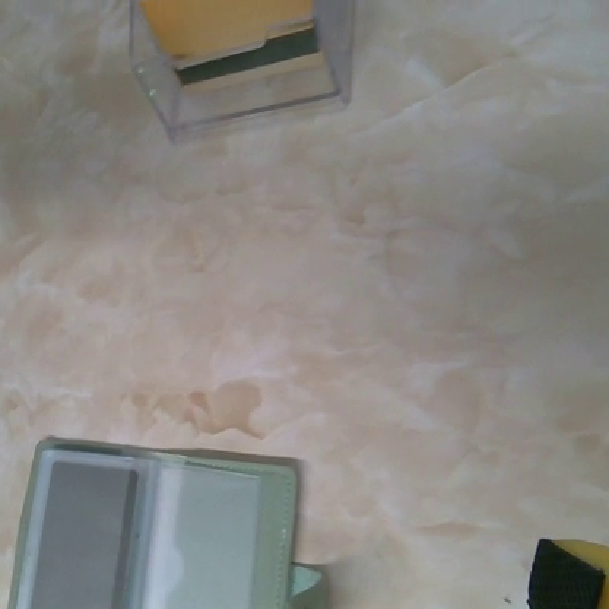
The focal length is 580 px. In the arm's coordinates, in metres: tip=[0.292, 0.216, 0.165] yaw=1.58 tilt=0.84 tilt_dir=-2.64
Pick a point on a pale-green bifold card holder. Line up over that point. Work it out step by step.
Pale-green bifold card holder: pixel (154, 571)
Where the gripper would land: (431, 532)
Offset right in the picture: about -0.127 m
Offset up in the picture: about -0.020 m
Picture right, in the arm's axes = (cos(yaw), sin(yaw)) = (cos(1.58), sin(1.58)) = (-0.009, 1.000)
Picture up, in the arm's axes = (-sin(yaw), cos(yaw)) = (-1.000, -0.009)
Move = offset right * picture right + offset up * picture up = -0.127 * (-0.009, 1.000) + (-0.020) * (-1.000, -0.009) = (0.021, -0.127) m
Goal = tip + move = (0.292, 0.216) + (0.021, -0.127) = (0.313, 0.089) m
Distance to move = sqrt(0.021^2 + (-0.127)^2) = 0.129 m
Already lined up (within 0.02 m)? 0.129 >= 0.02, so no
